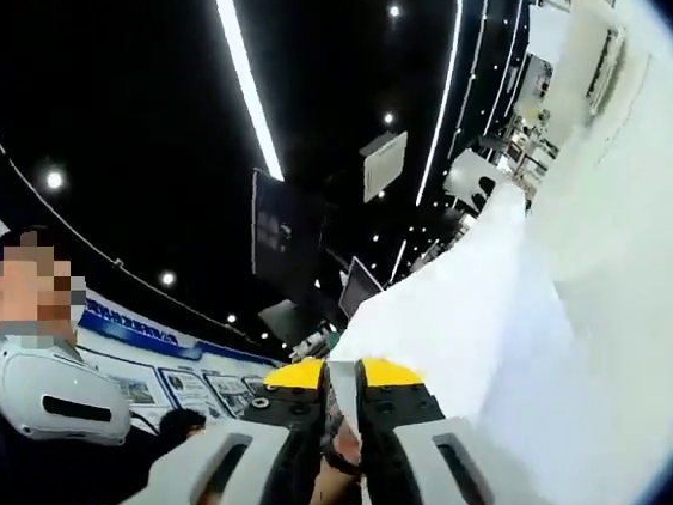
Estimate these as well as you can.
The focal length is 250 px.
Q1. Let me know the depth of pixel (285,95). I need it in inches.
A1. 82.6 inches

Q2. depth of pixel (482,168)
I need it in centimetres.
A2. 489.2 centimetres

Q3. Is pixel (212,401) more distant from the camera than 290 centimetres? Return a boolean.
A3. False

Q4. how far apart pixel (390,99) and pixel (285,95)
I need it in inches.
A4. 65.6 inches

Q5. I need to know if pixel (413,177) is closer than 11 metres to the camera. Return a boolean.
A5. True

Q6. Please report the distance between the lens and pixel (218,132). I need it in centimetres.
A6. 191.7 centimetres

